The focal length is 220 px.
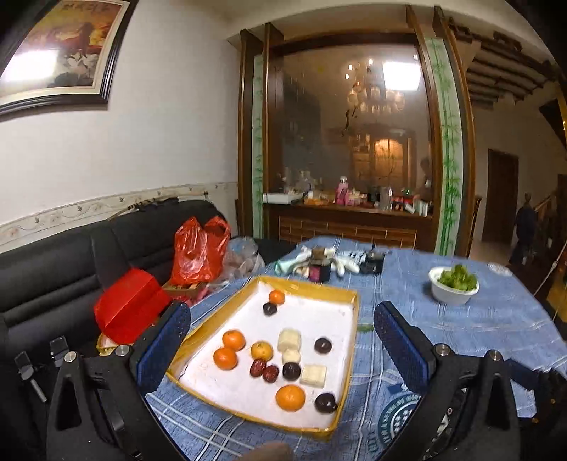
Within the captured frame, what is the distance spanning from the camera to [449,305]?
38.0 cm

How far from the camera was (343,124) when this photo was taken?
4.529 feet

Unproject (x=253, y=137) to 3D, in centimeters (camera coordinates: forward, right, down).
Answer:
(169.1, -24.9, -85.1)

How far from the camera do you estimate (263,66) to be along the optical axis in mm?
1354

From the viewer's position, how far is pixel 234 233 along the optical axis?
6.398 ft

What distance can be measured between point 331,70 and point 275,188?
1.07m

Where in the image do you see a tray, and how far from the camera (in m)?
(349, 301), 0.423 m

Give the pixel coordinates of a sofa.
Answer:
(43, 270)

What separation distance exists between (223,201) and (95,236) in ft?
3.98

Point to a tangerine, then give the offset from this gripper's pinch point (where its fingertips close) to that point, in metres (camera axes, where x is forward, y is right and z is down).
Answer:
[276, 296], offset (0.306, -0.011, 0.084)

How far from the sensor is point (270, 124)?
150.7 centimetres

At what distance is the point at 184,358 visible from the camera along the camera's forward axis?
261 mm

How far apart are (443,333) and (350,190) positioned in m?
1.30

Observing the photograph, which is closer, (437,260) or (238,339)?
(238,339)

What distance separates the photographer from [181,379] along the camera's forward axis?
23.5 cm

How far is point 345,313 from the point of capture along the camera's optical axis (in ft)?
1.34

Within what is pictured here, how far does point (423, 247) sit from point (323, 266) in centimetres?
101.6

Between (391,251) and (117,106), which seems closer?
(391,251)

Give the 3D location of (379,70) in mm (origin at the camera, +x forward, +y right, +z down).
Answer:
(1107, 700, -1210)

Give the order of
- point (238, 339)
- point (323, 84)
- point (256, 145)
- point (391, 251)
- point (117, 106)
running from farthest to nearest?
point (256, 145)
point (323, 84)
point (117, 106)
point (391, 251)
point (238, 339)
